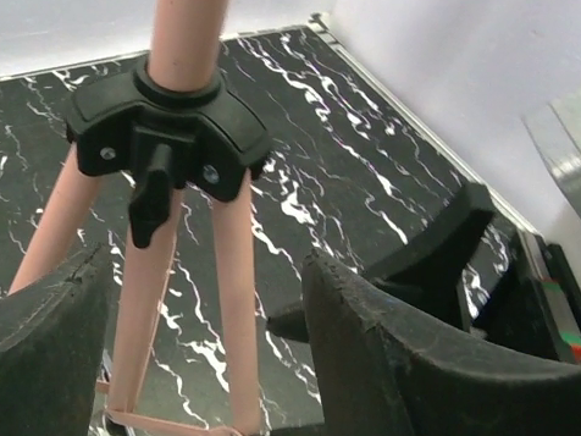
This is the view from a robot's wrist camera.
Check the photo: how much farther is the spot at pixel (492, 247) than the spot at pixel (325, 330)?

488 mm

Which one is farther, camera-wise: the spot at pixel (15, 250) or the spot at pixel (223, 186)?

The spot at pixel (15, 250)

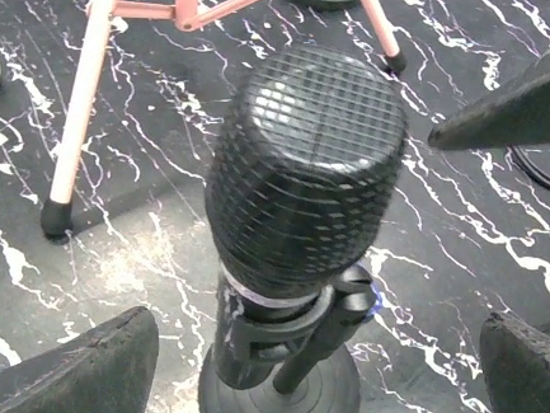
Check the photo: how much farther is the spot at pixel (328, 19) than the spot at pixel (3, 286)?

191 mm

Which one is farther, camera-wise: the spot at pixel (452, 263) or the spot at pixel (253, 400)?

The spot at pixel (452, 263)

